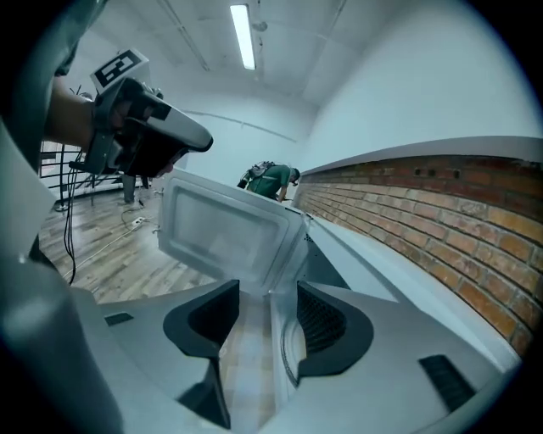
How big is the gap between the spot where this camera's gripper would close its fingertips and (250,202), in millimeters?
168

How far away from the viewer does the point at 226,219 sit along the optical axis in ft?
0.875

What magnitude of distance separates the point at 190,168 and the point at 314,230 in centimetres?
331.1

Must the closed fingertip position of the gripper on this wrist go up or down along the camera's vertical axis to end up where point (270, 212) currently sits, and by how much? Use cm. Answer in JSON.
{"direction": "up", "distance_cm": 6.5}

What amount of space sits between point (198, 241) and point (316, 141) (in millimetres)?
2077

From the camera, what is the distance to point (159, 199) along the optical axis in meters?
0.265

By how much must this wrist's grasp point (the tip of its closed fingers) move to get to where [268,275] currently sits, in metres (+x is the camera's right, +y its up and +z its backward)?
(0.002, -0.086, -0.191)

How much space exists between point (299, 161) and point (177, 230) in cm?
278.0

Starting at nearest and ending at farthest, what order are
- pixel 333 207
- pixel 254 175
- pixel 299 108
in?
pixel 333 207 < pixel 254 175 < pixel 299 108

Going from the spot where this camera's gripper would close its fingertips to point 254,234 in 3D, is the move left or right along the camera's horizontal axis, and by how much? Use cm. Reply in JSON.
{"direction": "left", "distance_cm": 2.8}

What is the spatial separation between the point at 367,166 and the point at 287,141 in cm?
219.5

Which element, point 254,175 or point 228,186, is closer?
point 228,186

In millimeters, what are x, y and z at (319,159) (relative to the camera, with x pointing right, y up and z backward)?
(581, 699, -1389)

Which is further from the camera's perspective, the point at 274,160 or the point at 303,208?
the point at 274,160

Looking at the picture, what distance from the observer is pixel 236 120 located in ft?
7.704

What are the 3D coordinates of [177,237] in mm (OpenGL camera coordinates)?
(-242, -50, -290)

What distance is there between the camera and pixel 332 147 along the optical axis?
1119mm

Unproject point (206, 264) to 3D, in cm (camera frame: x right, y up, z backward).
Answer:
(-16.5, -11.8, -30.1)

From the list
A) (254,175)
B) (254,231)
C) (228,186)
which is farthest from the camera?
(254,175)

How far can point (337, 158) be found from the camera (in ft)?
3.145

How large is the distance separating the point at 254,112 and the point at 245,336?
3.325 meters

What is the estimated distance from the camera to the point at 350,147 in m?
0.785

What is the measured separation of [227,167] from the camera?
8.627ft

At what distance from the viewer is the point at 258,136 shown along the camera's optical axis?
96.83 inches

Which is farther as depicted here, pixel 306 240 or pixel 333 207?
pixel 333 207

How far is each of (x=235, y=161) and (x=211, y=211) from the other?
2.713m

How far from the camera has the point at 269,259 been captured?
0.287m
